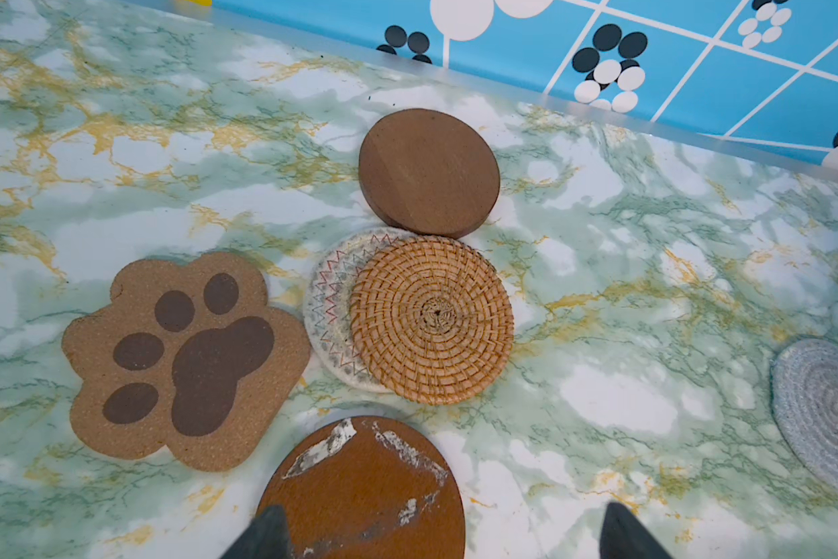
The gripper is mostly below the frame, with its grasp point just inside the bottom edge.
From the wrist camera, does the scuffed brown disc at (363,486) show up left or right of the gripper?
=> left
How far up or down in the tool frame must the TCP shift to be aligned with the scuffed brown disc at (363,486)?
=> 12 centimeters down
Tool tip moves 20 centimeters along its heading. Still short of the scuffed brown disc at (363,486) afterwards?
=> no
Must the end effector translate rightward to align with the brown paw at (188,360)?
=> no
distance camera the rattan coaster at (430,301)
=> 29 centimeters
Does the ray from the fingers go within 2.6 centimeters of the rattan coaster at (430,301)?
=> no
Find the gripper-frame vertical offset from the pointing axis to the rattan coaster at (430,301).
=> 6 centimeters down
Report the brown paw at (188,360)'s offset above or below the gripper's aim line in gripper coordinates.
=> 7 centimeters down
